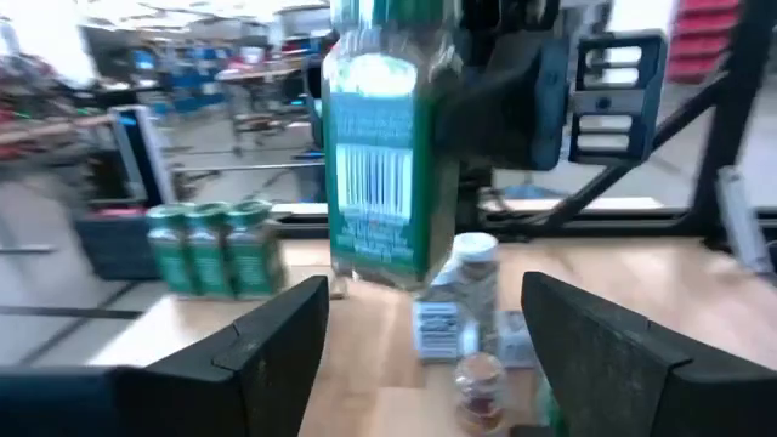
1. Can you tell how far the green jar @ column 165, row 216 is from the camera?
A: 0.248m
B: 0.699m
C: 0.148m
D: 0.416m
D
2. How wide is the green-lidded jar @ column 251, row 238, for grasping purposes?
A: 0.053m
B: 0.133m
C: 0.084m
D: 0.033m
A
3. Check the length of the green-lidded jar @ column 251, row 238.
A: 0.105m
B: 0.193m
A
